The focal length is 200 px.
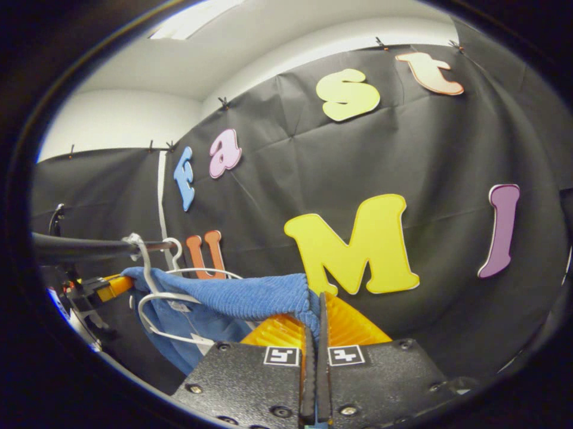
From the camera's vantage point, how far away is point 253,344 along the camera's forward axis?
0.248 ft

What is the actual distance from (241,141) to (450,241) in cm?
82.0

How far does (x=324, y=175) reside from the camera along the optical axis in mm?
535

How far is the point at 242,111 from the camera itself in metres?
0.735

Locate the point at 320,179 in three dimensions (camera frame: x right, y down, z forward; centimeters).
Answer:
(9.8, -11.6, 54.2)

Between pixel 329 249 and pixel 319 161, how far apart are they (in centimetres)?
29.6

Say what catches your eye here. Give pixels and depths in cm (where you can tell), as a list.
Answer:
- rail (80, 247)
- blue garment (241, 298): 12.8 cm

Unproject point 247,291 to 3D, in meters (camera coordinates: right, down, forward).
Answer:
(-0.031, 0.066, 0.133)

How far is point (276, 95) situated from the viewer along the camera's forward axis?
0.646m

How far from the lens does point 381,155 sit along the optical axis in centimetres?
44.5

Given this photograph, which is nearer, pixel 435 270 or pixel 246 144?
pixel 435 270

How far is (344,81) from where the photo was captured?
495mm

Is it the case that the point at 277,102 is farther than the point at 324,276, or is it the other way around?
the point at 277,102

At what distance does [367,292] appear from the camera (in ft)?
1.507

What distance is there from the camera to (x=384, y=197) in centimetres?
43.4

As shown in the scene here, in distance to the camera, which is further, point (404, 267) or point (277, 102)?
point (277, 102)

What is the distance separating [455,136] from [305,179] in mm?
472

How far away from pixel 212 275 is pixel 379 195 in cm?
79.0
